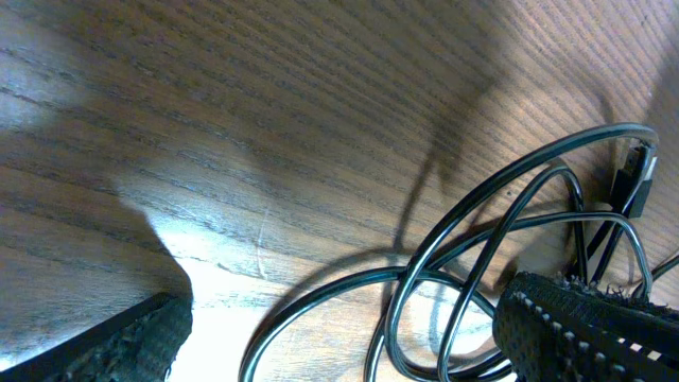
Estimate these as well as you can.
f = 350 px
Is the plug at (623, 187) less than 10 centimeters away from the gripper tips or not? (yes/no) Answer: No.
